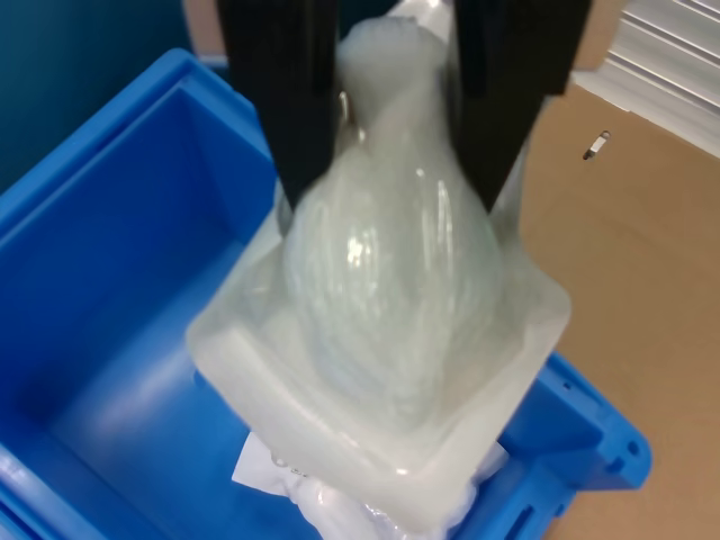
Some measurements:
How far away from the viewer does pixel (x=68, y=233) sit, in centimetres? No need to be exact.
26
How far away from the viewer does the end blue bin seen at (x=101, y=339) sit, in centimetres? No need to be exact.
34
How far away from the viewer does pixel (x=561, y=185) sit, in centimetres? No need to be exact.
43
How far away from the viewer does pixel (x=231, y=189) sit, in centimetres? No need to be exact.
32
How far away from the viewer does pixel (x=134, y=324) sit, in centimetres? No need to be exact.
35
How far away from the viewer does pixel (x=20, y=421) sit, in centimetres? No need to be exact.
32
